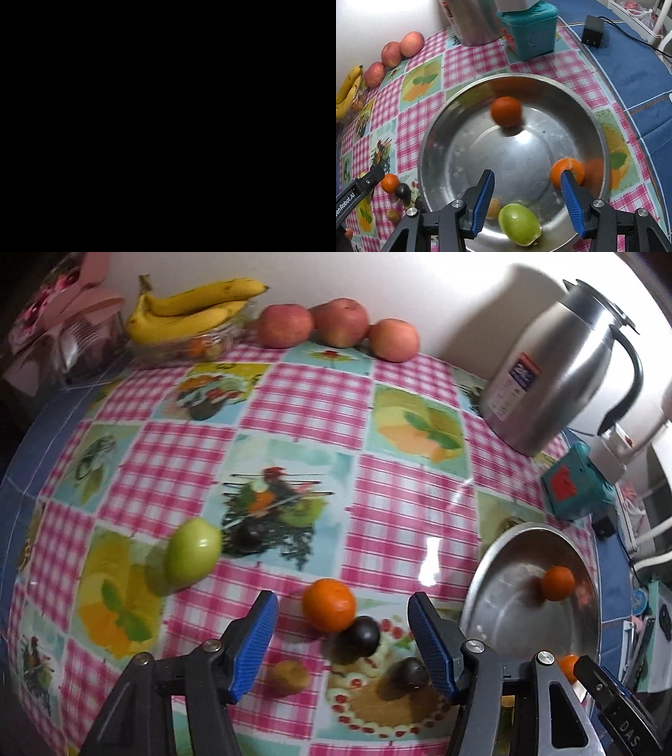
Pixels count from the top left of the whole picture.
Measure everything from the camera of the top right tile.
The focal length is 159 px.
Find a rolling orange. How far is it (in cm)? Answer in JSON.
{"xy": [505, 111], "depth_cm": 18.5}
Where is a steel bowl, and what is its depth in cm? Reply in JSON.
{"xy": [441, 136], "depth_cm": 20.0}
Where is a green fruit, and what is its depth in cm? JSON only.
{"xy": [520, 224], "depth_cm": 13.8}
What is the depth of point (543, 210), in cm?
17.2
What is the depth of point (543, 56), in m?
0.254
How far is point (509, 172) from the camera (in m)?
0.193
